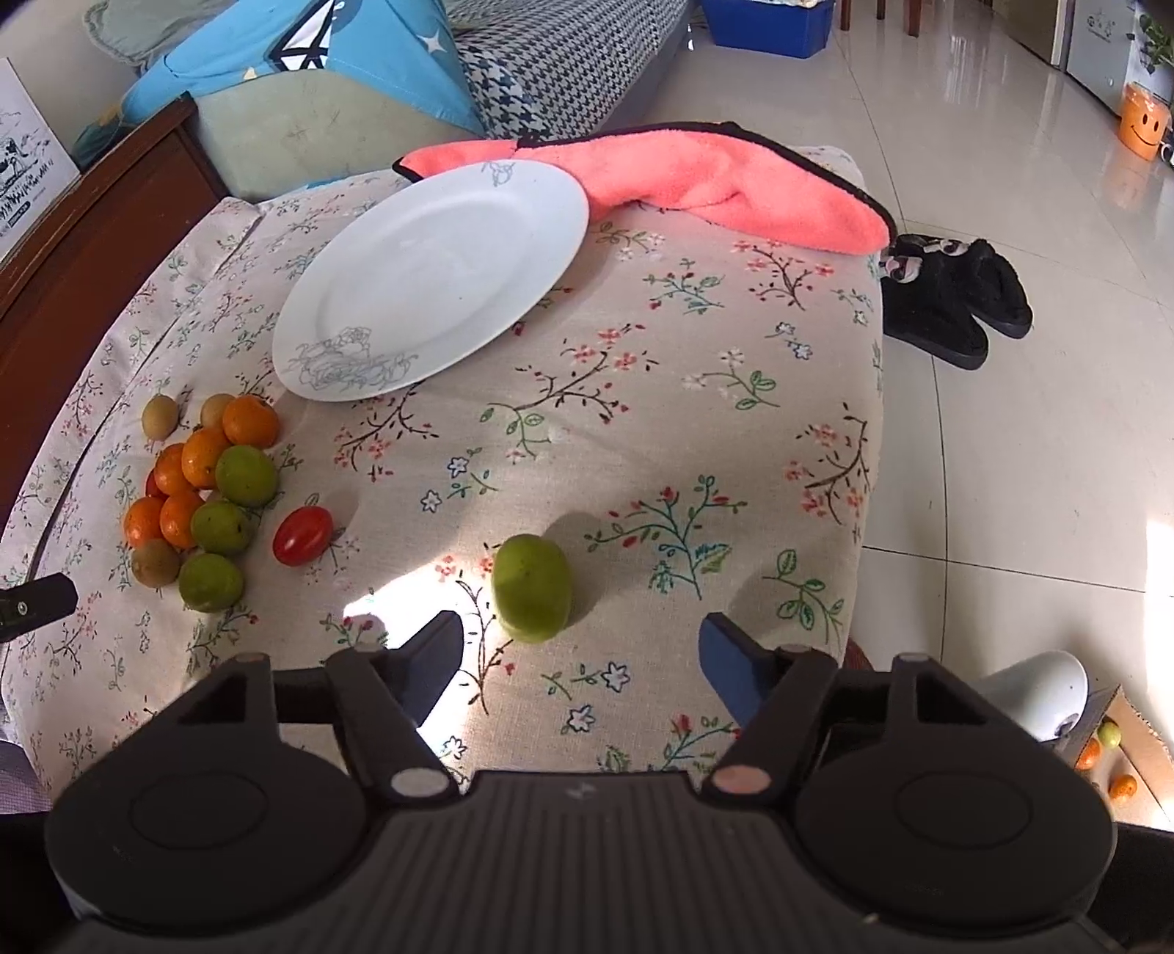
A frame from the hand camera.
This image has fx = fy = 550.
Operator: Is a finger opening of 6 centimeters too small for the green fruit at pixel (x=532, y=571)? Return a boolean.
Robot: False
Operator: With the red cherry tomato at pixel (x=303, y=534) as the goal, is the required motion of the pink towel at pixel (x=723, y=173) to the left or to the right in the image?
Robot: Left
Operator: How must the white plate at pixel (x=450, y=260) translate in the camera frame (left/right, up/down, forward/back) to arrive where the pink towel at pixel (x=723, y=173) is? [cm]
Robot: Right by 15.3 centimeters, up by 3.6 centimeters and back by 4.1 centimeters
